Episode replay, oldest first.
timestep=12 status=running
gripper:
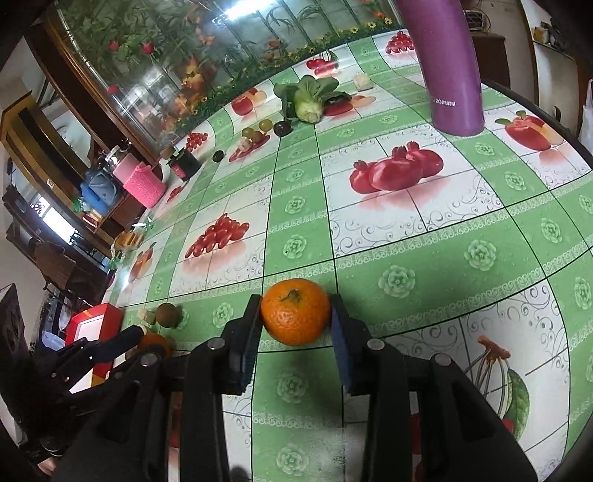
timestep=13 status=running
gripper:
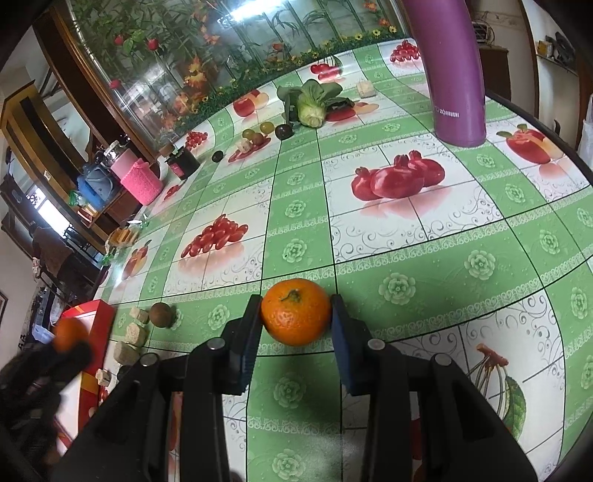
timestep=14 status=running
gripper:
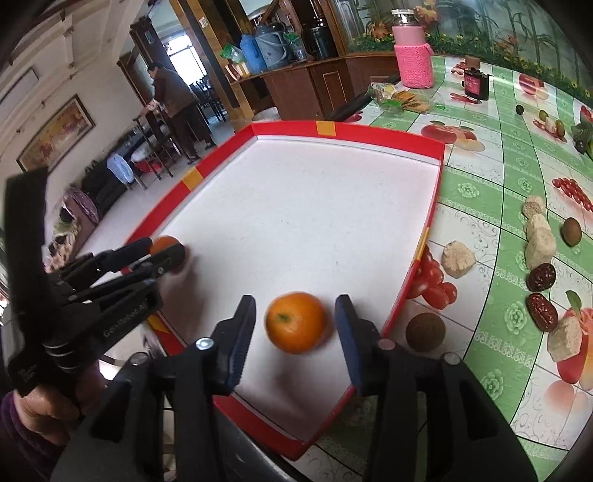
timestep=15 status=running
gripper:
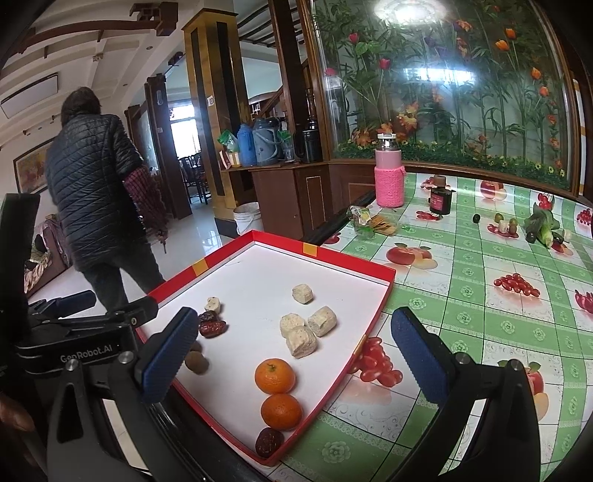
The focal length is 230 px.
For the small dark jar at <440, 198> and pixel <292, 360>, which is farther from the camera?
The small dark jar at <440, 198>
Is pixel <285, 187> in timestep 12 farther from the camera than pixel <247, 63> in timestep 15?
No
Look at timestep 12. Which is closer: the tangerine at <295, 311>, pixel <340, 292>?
The tangerine at <295, 311>
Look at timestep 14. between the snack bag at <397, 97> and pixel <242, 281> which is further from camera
The snack bag at <397, 97>
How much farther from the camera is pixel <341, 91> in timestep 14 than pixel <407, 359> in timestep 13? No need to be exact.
1131 mm
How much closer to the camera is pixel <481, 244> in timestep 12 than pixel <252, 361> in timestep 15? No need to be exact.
99 mm
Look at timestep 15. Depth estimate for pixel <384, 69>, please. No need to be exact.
1005 mm
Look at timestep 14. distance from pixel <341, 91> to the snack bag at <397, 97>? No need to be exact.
1229 mm
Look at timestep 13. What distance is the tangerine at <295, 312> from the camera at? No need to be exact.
99 mm
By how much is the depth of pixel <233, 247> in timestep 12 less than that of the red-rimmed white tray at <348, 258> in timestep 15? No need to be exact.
92 mm
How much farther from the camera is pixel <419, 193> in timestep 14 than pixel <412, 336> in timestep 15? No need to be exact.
90 mm
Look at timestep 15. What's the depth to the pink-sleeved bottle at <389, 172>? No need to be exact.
492 mm
